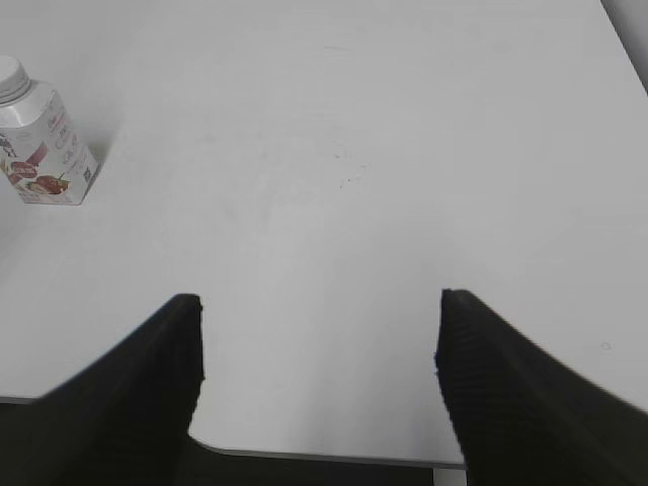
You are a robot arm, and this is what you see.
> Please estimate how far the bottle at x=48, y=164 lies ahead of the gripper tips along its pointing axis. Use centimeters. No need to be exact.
~30 cm
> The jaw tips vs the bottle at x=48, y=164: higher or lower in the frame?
lower
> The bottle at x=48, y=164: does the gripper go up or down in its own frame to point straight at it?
down
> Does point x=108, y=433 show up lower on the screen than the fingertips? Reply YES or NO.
YES
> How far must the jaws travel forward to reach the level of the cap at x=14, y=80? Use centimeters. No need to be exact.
~29 cm
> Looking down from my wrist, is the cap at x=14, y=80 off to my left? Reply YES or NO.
YES
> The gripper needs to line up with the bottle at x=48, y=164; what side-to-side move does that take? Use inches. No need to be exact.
9 in to the left
